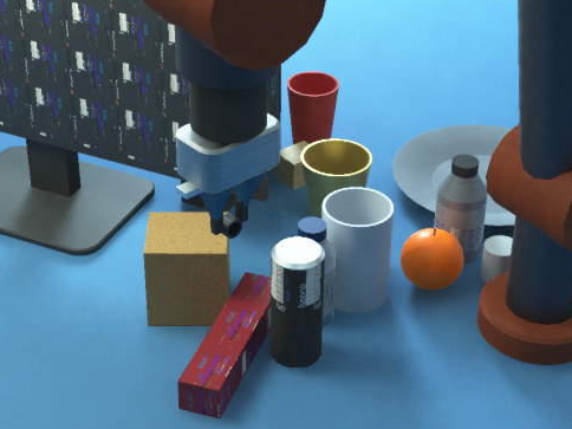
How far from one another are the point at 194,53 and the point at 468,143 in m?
0.833

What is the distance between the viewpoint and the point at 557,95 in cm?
118.1

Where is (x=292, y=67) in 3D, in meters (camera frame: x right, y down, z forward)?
(0.009, -0.212, 1.887)

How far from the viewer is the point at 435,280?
4.649ft

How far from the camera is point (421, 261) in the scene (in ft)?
4.635

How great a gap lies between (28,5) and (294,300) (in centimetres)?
45.6

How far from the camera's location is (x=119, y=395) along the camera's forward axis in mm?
1302

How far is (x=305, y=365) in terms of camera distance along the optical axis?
133.1 cm

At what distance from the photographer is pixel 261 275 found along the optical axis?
1.405 meters

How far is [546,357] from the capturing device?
133.5 centimetres

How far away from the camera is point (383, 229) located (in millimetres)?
1366

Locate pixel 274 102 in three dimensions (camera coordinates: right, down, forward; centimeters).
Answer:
(-1.4, -13.9, 161.2)

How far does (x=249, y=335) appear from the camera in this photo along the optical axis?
4.338 ft

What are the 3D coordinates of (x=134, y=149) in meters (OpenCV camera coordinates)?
(-0.172, -0.074, 1.481)
